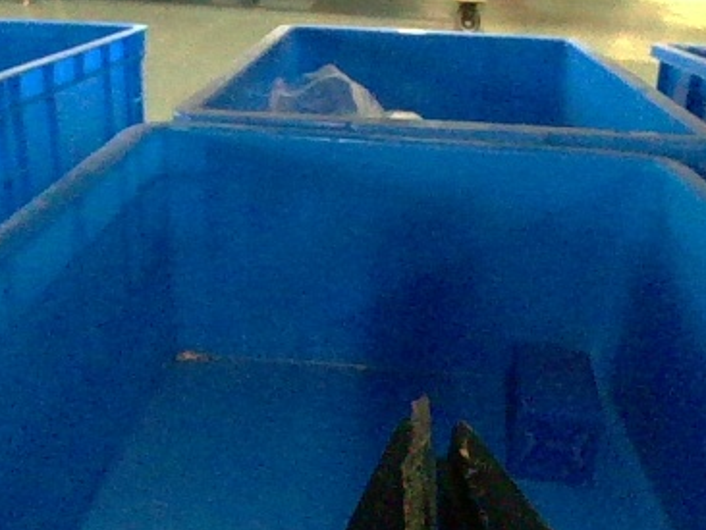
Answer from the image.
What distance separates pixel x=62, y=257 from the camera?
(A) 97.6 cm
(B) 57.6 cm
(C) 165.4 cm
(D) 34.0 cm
D

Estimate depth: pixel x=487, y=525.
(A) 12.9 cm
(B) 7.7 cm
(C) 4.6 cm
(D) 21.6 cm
B

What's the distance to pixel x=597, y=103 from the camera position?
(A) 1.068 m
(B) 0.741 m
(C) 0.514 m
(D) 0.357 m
B

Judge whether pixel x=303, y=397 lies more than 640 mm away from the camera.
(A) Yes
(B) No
B

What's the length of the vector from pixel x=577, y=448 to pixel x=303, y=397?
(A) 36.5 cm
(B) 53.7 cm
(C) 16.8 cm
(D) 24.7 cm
C

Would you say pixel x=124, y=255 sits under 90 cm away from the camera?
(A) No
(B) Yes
B

